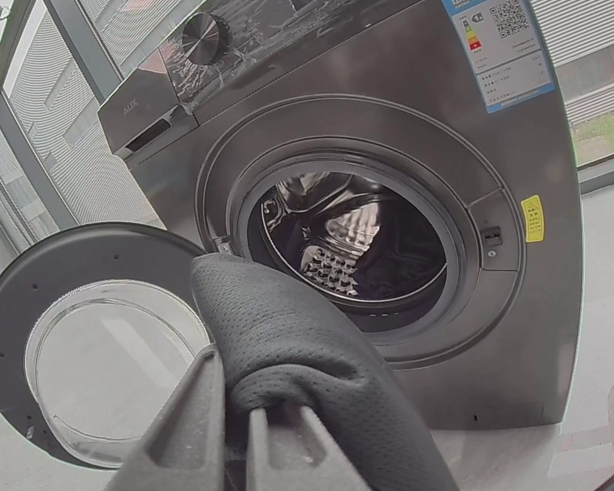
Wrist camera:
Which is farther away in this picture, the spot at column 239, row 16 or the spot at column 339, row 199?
The spot at column 339, row 199

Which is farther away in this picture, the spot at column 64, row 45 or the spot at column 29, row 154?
The spot at column 29, row 154

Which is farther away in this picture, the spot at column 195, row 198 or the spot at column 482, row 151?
The spot at column 195, row 198

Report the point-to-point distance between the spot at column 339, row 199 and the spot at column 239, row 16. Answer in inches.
Around 19.4 in

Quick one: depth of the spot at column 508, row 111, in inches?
Around 9.9 in

